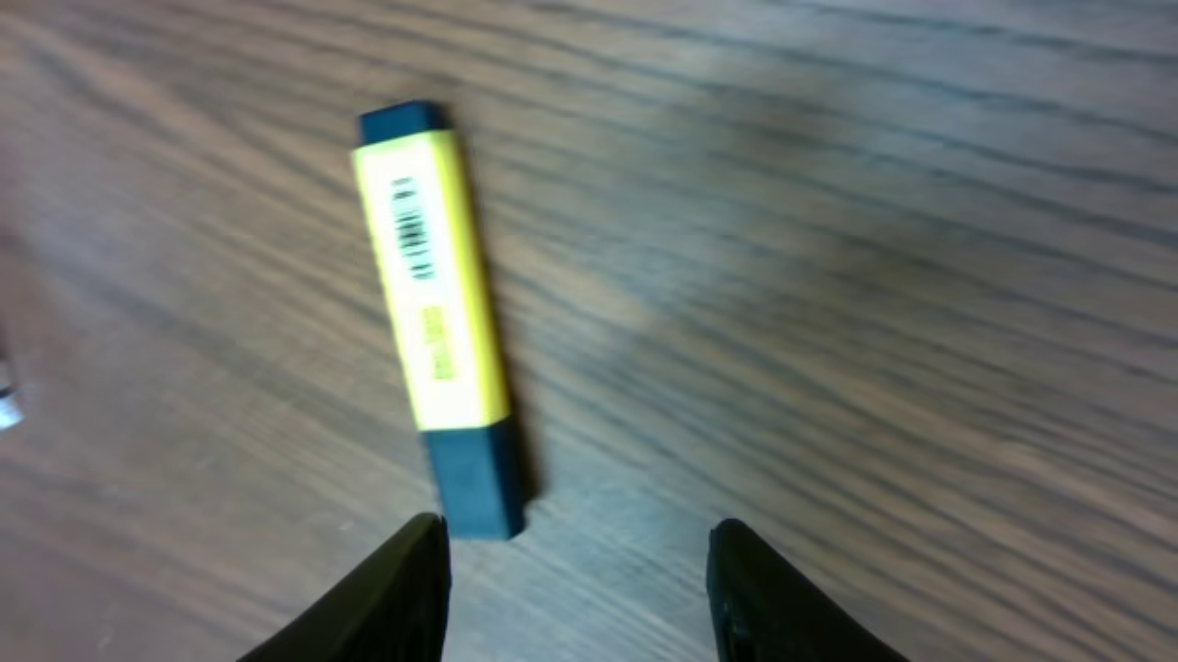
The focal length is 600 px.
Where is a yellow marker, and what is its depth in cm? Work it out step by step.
Location: (415, 190)
Endpoints: (396, 105), (488, 536)
Size in the image = √((488 - 396)² + (536 - 105)²) = 441 px
Physical size ≈ 11.4 cm
Depth = focal length × physical size / size in the image = 600 × 11.4 / 441 = 15.5 cm
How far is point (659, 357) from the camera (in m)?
0.152
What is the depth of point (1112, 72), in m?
0.111
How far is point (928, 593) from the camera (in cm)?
14.8
